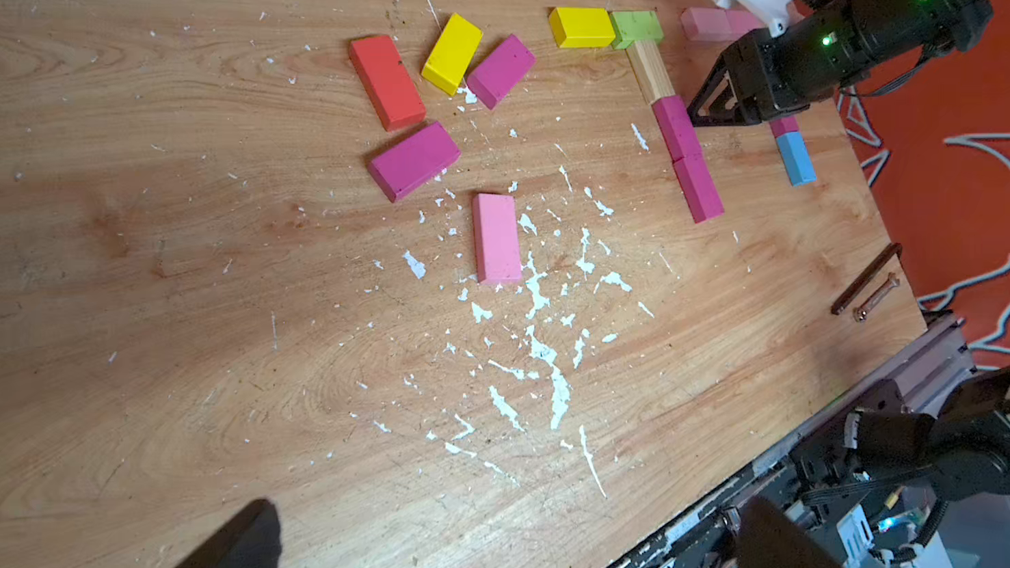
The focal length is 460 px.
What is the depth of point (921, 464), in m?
0.399
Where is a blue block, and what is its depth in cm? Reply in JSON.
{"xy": [790, 142], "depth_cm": 52.5}
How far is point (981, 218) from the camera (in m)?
0.580
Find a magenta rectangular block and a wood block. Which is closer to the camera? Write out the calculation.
Magenta rectangular block: at (426, 153), depth ≈ 32.1 cm
Wood block: at (457, 42), depth ≈ 35.5 cm
Compare the depths: 32.1 < 35.5
Closer: magenta rectangular block
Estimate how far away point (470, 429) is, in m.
0.303
